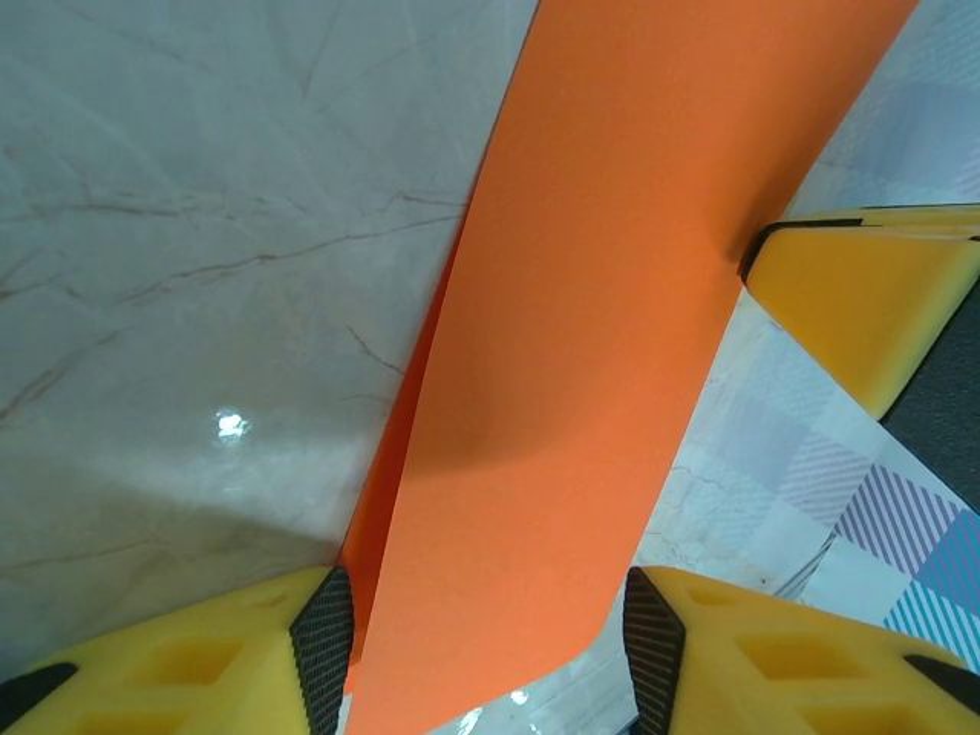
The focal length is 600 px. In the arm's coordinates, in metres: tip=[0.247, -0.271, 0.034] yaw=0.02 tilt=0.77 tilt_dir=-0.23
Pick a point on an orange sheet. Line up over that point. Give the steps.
Orange sheet: pixel (662, 126)
Going straight down, the gripper lands at: (420, 535)
Offset right in the picture ≈ 0.053 m
Offset up in the picture ≈ 0.058 m
Picture right, in the arm's axes = (cos(yaw), sin(yaw)) = (cos(0.02), sin(0.02)) = (1.000, 0.020)
Picture up, in the arm's axes = (-sin(yaw), cos(yaw)) = (-0.020, 1.000)
Move = offset right × picture right + offset up × picture up = 0.053 × (1.000, 0.020) + 0.058 × (-0.020, 1.000) = (0.052, 0.059) m
Target = tip + move = (0.247, -0.271) + (0.052, 0.059) = (0.299, -0.212) m
Distance to move = √(0.052² + 0.059²) = 0.079 m
Lined up before the move (within 0.02 m)? 0.079 ≥ 0.02, so no
